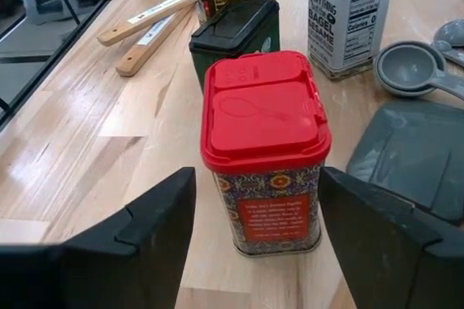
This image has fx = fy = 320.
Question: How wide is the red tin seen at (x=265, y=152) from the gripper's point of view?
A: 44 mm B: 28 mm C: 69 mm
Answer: A

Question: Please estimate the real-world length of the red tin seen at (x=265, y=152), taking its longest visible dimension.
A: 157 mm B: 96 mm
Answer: B

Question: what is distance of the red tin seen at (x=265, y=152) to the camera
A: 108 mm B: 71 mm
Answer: A

